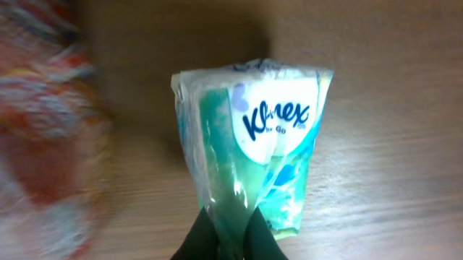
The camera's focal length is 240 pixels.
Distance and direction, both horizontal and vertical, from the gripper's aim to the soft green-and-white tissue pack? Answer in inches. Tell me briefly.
Move 0.2 inches right and 1.9 inches up.
